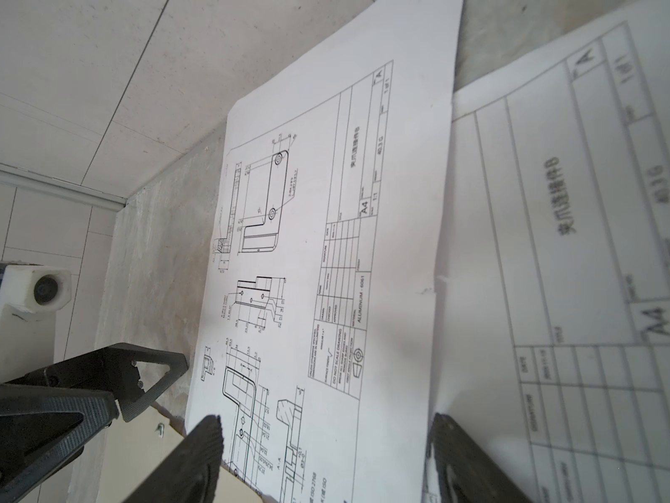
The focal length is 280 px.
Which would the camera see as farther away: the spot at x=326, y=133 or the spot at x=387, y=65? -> The spot at x=326, y=133.
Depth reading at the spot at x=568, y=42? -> 3.7in.
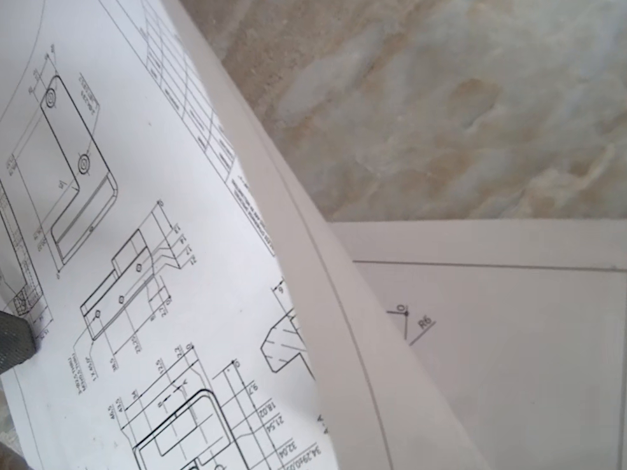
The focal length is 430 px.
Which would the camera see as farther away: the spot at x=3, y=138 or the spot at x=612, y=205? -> The spot at x=3, y=138.
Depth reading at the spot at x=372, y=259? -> 4.5in.
